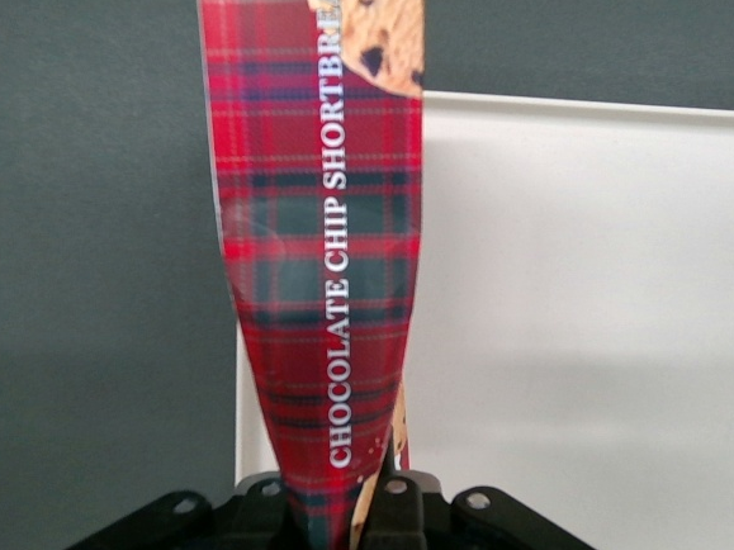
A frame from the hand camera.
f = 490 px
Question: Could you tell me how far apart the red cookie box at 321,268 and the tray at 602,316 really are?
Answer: That's roughly 213 millimetres.

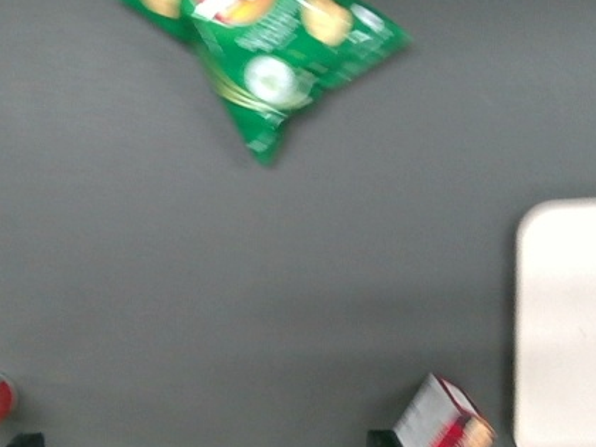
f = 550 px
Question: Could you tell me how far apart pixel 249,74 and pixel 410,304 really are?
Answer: That's roughly 272 millimetres.

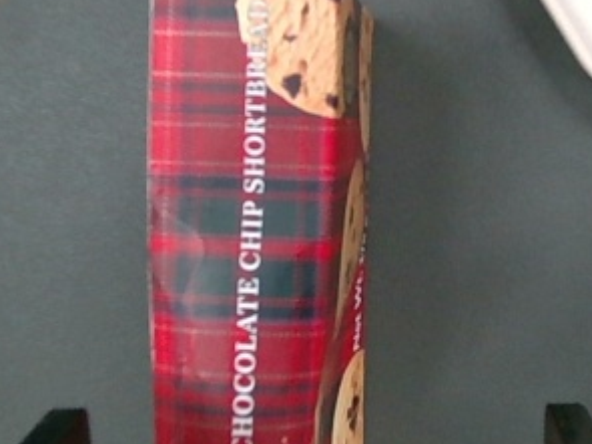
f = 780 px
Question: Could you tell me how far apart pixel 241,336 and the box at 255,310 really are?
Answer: That's roughly 6 millimetres.

